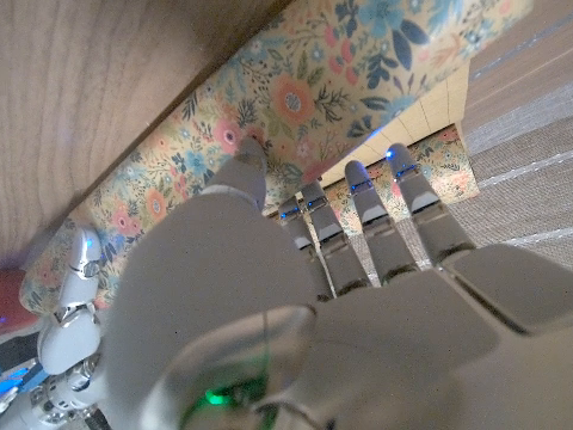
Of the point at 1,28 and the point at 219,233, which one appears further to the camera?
the point at 1,28

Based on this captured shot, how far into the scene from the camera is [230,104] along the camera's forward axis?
0.123m

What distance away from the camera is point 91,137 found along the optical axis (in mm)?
176

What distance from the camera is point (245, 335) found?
0.160 ft

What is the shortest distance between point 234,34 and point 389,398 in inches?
5.80

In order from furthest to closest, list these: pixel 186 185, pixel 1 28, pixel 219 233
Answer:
1. pixel 186 185
2. pixel 1 28
3. pixel 219 233

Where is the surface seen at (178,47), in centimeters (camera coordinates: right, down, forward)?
(-5.0, -7.2, 13.2)

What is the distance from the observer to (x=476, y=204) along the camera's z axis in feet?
1.570

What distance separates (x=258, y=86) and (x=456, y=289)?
0.101m

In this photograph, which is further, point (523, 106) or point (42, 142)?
point (523, 106)

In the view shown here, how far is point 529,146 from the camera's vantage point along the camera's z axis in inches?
16.53

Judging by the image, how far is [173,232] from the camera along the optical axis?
0.066 meters

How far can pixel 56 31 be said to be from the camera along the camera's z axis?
11.2 cm

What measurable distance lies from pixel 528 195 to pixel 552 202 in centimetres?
3.3

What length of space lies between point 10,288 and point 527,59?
656mm

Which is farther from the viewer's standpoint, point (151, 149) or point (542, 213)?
point (542, 213)

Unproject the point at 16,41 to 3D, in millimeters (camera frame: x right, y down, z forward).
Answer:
(-102, -60, 111)

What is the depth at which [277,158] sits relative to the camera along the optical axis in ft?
0.411

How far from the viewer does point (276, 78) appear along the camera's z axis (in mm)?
112

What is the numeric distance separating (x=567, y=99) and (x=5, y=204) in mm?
694

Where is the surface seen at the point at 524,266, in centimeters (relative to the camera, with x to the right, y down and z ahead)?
(5.9, 1.2, 6.1)

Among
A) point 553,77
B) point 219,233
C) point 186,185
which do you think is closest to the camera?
point 219,233

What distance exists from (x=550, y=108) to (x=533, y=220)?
0.169 m
